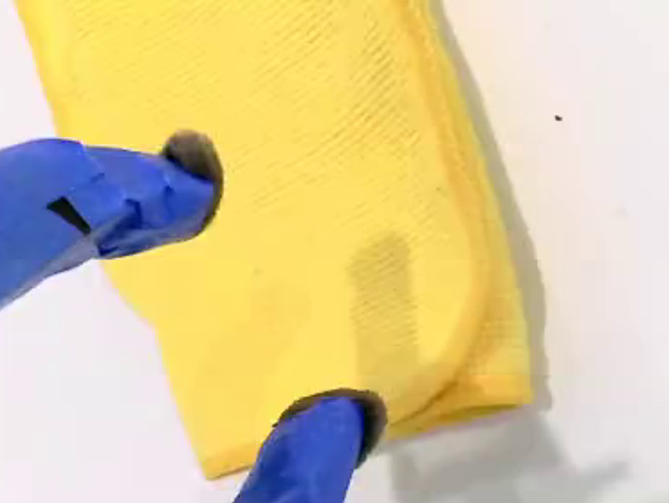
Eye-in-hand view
(1) Give me the range from the camera to the towel at pixel (284, 101). (Unit: cm)
Don't guess: give "null" if it isn't shown.
Solution: 19.3 cm
(2) Say which is more distant from the camera: the spot at pixel (626, 201) or the spot at pixel (177, 438).
Solution: the spot at pixel (177, 438)
(3) Which one is farther, camera-wise: the spot at pixel (54, 426) or the spot at pixel (590, 329)?
Solution: the spot at pixel (54, 426)
